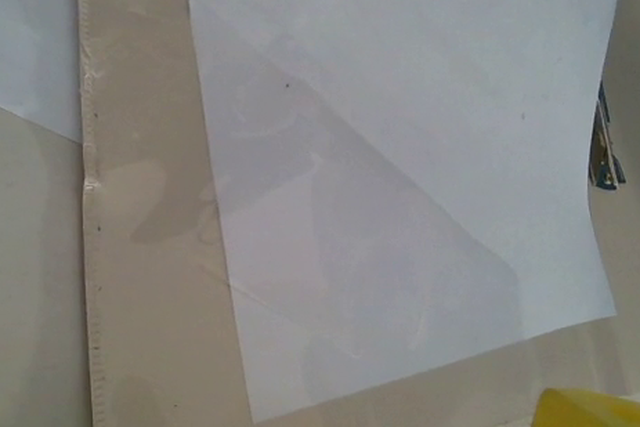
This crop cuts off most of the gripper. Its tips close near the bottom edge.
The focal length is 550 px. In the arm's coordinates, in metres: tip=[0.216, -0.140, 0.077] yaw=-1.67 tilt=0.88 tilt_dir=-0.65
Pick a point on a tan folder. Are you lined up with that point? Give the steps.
Tan folder: pixel (138, 328)
Going straight down, the gripper lands at: (132, 401)
Gap right in the image ≈ 0.001 m
Gap up in the image ≈ 0.019 m
Image right, in the arm's axes = (cos(yaw), sin(yaw)) = (cos(-1.67), sin(-1.67)) = (-0.099, -0.995)
Image up, in the arm's axes = (-sin(yaw), cos(yaw)) = (0.995, -0.099)
Move = gap right * image right + gap up * image up = 0.001 * (-0.099, -0.995) + 0.019 * (0.995, -0.099) = (0.019, -0.003) m
New position = tip + move = (0.216, -0.140) + (0.019, -0.003) = (0.235, -0.143) m
Length of the move = sqrt(0.019^2 + (-0.003)^2) = 0.019 m
Lined up (within 0.02 m)? 0.019 < 0.02, so yes
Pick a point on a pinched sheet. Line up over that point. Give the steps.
Pinched sheet: pixel (401, 93)
Going straight down, the gripper lands at: (132, 401)
Gap right in the image ≈ 0.111 m
Gap up in the image ≈ 0.119 m
Image right, in the arm's axes = (cos(yaw), sin(yaw)) = (cos(-1.67), sin(-1.67)) = (-0.099, -0.995)
Image up, in the arm's axes = (-sin(yaw), cos(yaw)) = (0.995, -0.099)
Move = gap right * image right + gap up * image up = 0.111 * (-0.099, -0.995) + 0.119 * (0.995, -0.099) = (0.107, -0.122) m
New position = tip + move = (0.216, -0.140) + (0.107, -0.122) = (0.323, -0.262) m
Length of the move = sqrt(0.107^2 + (-0.122)^2) = 0.162 m
Lined up to begin with (within 0.02 m)? 0.162 >= 0.02, so no
